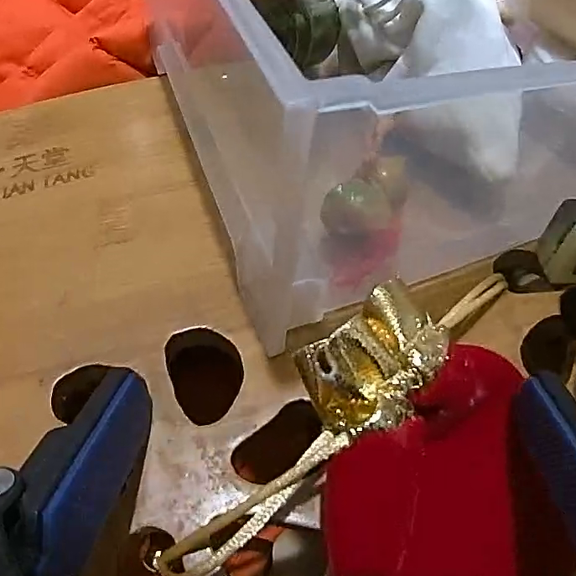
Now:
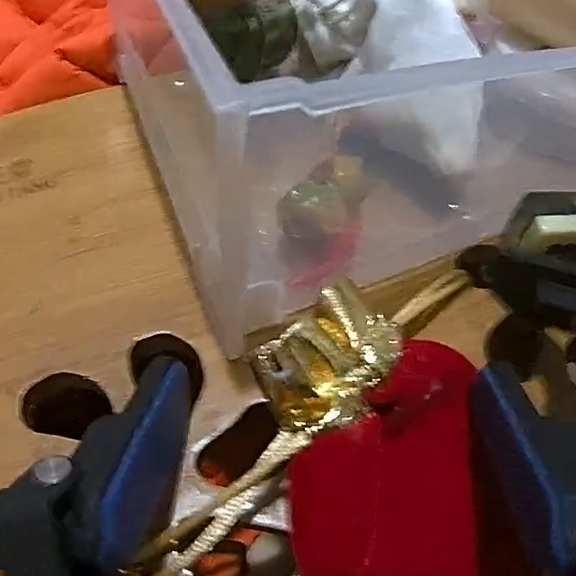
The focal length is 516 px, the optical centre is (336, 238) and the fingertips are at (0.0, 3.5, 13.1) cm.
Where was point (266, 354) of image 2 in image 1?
[314, 352]
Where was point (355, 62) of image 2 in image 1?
[400, 63]
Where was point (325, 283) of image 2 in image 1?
[372, 283]
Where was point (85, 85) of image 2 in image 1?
[121, 76]
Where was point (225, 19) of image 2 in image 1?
[272, 14]
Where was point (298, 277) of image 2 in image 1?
[341, 276]
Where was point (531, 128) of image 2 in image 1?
[568, 137]
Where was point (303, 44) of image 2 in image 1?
[345, 42]
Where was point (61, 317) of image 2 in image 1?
[92, 307]
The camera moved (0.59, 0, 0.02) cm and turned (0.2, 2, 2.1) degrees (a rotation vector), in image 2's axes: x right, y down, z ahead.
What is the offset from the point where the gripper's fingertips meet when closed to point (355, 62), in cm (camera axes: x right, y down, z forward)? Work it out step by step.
Match in image 1: (400, 63)
Lens distortion: too large to triangulate
Estimated depth ≈ 16.1 cm
Right of the camera ≈ 0.6 cm
Down from the camera ≈ -5.7 cm
Offset = (right, down, depth) - fingertips = (0.6, -5.7, 16.1) - (0.0, 3.5, 13.1) = (0.6, -9.2, 3.0) cm
Between the fingers? no
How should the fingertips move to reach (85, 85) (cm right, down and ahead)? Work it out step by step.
Match in image 1: (121, 76)
Lens distortion: too large to triangulate
Estimated depth ≈ 20.3 cm
Right of the camera ≈ -11.1 cm
Down from the camera ≈ -6.8 cm
Offset = (right, down, depth) - fingertips = (-11.1, -6.8, 20.3) - (0.0, 3.5, 13.1) = (-11.1, -10.3, 7.2) cm
Between the fingers? no
